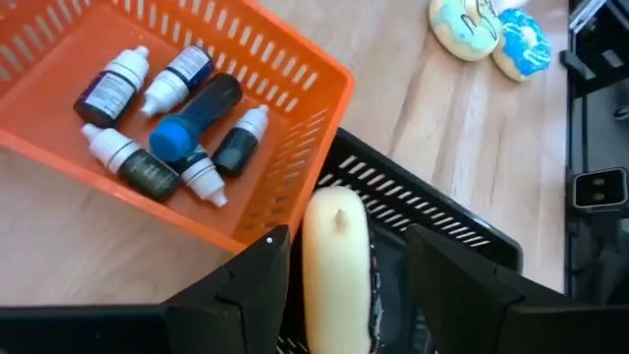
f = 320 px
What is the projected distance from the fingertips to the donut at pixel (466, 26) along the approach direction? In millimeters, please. 241mm
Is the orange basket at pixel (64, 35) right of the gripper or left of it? left
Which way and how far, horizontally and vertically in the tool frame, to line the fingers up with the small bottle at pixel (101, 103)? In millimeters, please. 114mm left and 38mm up
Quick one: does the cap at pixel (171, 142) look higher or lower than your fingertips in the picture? higher
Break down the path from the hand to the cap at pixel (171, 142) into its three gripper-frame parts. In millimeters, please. 76mm left, 23mm up and 43mm forward
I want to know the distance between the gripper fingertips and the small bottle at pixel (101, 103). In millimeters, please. 133mm
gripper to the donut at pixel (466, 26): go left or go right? right
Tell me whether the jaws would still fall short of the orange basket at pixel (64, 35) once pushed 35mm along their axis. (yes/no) yes
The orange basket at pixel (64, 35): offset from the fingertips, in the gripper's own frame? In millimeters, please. 142mm left, 70mm up and 83mm forward
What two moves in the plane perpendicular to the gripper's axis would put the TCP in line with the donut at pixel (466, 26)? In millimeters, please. 133mm right and 91mm up
